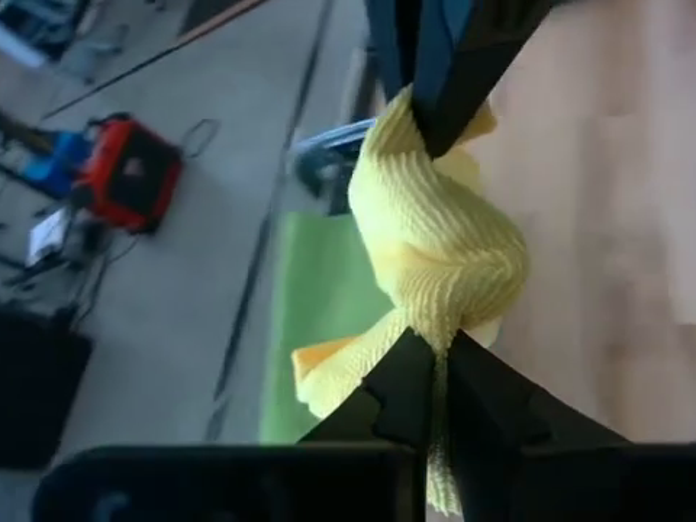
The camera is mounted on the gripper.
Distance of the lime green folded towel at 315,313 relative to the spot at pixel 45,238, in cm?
The distance is about 305.3 centimetres.
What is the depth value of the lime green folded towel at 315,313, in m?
Somewhere near 0.369 metres.
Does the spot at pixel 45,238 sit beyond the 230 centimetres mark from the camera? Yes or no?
Yes
